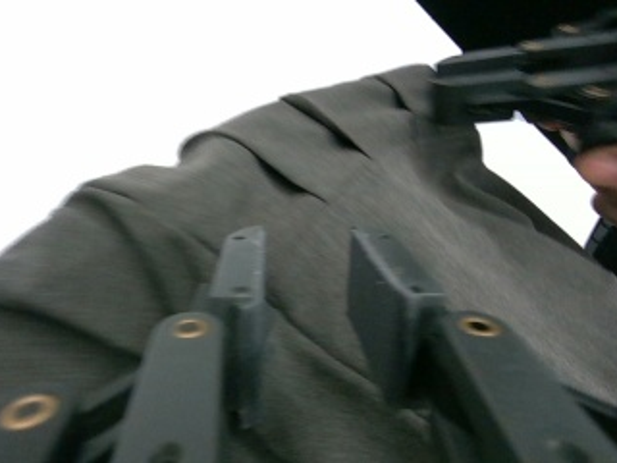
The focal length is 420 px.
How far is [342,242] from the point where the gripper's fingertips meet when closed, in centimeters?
8.9

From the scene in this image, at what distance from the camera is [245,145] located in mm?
209

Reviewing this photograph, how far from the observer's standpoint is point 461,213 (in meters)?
0.252

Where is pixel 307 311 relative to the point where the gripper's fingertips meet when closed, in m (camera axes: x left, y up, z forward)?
(0.001, -0.027, 0.063)

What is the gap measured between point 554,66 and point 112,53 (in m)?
0.242

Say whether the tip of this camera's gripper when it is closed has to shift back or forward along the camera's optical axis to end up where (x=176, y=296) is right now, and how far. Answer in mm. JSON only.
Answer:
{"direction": "forward", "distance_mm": 39}

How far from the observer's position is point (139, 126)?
22.3 centimetres

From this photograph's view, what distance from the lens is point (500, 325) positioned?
0.240ft

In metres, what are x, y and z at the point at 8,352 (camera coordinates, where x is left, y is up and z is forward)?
(0.083, -0.034, 0.108)

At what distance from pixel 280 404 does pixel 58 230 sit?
0.100 meters

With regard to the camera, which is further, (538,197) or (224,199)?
(538,197)

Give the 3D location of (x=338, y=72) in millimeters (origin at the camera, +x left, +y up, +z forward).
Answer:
(-24, 130, 343)

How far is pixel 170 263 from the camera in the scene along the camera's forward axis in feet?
0.513

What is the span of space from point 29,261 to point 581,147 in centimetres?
24.3

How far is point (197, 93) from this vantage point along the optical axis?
0.840 ft

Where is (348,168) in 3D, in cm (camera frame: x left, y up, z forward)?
(-2.1, 3.4, 23.1)

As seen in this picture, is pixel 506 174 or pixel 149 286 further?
pixel 506 174

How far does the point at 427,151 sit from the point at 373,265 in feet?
0.633

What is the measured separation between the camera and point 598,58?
0.696ft

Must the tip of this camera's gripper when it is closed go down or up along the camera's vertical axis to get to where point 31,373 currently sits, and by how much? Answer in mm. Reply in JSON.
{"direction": "down", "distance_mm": 33}

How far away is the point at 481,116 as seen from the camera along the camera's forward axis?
0.764 ft

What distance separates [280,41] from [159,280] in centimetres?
24.1

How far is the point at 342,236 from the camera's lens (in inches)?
7.99

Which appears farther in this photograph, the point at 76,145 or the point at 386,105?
the point at 386,105

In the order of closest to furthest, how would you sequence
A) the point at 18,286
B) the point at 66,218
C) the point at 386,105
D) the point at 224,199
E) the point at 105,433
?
the point at 105,433
the point at 18,286
the point at 66,218
the point at 224,199
the point at 386,105

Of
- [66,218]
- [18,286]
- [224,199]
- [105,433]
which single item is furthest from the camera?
[224,199]

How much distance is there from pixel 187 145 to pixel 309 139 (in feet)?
0.219
